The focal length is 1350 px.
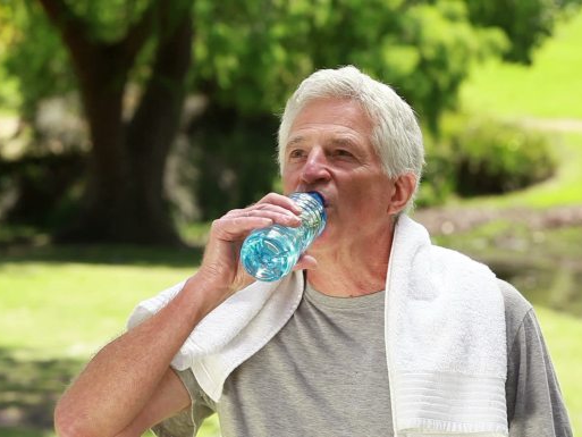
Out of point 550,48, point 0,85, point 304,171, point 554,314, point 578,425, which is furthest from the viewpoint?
point 550,48

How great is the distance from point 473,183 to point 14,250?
40.4ft

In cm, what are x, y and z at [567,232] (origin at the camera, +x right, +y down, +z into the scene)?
(468, 23, 2283)

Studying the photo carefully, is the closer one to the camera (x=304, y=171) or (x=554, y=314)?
(x=304, y=171)

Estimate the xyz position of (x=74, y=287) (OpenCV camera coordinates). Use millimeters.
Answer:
(-2393, 764, 14828)

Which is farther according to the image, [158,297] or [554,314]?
[554,314]

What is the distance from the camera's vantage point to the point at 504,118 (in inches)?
1247

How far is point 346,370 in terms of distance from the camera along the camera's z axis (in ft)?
9.61

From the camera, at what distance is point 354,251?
2.97 m

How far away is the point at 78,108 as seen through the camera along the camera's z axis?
25.6m

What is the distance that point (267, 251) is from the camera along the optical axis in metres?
2.69

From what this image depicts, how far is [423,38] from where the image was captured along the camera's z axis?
54.8 feet

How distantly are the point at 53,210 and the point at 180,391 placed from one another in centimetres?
2107

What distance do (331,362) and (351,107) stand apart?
0.56 m

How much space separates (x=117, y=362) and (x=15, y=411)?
5735 millimetres

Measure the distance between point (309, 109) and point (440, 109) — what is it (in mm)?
15200

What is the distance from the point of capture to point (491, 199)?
27.9 metres

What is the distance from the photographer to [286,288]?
3.05 m

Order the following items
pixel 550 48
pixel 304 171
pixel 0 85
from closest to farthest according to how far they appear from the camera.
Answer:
1. pixel 304 171
2. pixel 0 85
3. pixel 550 48

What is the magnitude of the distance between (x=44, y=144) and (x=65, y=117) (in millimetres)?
959

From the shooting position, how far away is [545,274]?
18438mm

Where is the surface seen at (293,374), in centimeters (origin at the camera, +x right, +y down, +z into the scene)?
(0, 34, 296)

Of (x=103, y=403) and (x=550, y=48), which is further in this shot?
(x=550, y=48)
